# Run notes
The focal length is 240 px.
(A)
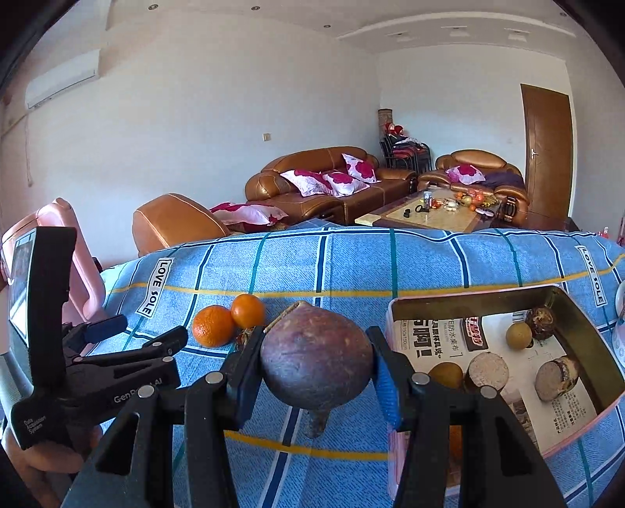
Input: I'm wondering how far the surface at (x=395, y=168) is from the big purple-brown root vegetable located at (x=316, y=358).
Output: roughly 12.7 ft
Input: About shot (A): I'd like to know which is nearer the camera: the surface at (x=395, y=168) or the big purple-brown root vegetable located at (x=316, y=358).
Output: The big purple-brown root vegetable located at (x=316, y=358) sits closer.
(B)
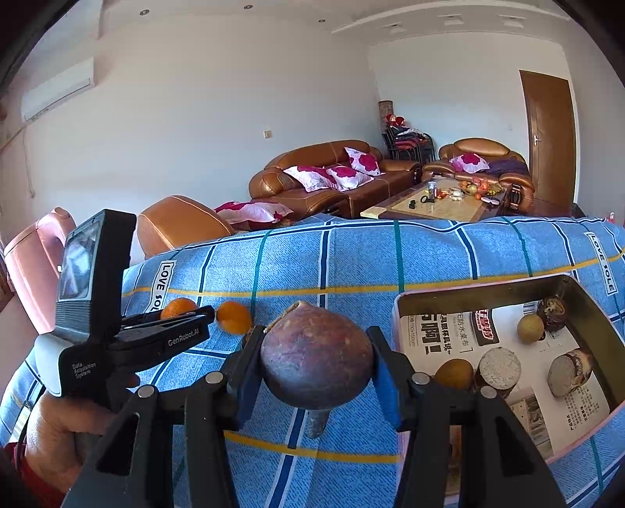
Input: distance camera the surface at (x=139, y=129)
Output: It's roughly 4.6 ft from the lens.
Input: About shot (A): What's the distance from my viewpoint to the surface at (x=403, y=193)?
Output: Somewhere near 9.2 ft.
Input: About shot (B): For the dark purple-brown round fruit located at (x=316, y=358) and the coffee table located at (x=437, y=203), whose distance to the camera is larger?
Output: Farther: the coffee table
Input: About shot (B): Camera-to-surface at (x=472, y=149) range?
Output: 8.5 ft.
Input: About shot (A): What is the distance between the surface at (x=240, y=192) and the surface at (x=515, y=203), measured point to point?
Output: Just about 10.4 ft.
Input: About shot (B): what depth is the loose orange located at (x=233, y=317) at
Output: That's 0.7 ft.
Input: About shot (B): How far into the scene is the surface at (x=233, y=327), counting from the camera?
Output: The depth is 0.7 ft.
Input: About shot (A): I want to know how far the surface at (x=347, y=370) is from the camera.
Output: 0.3 ft from the camera.
